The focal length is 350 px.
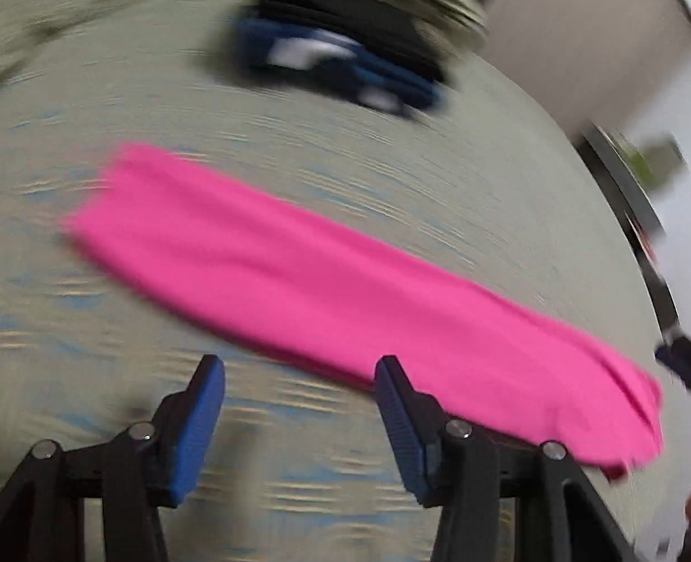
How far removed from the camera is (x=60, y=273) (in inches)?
5.67

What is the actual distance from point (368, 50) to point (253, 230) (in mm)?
269

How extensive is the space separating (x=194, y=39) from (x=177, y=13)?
9.4 cm

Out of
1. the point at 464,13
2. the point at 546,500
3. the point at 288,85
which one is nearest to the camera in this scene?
the point at 546,500

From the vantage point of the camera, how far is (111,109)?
0.703ft

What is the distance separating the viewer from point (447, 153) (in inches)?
17.01

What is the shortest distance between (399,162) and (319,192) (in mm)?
131

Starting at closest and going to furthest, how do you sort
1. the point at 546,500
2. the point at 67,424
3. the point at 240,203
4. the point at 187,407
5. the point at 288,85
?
the point at 546,500 < the point at 187,407 < the point at 67,424 < the point at 240,203 < the point at 288,85

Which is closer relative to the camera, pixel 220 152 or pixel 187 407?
pixel 187 407

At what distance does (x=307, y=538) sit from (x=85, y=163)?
0.273 meters

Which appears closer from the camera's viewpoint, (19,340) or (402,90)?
(19,340)

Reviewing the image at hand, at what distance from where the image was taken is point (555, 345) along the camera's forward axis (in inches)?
12.39

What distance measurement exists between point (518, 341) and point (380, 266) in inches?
5.96

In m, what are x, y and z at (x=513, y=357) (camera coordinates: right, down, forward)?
(0.145, 0.064, 0.268)

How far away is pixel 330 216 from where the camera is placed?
0.264m

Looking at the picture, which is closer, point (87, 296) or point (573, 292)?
point (87, 296)

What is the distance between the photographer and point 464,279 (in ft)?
0.938

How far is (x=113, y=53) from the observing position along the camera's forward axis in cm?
24.5

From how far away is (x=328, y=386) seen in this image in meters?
0.194

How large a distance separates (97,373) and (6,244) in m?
0.104

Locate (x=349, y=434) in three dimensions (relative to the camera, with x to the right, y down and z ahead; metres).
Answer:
(0.004, 0.087, 0.185)

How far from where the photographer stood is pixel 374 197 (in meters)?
0.304

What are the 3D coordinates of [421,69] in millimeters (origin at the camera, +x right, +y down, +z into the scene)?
(103, -258, 366)
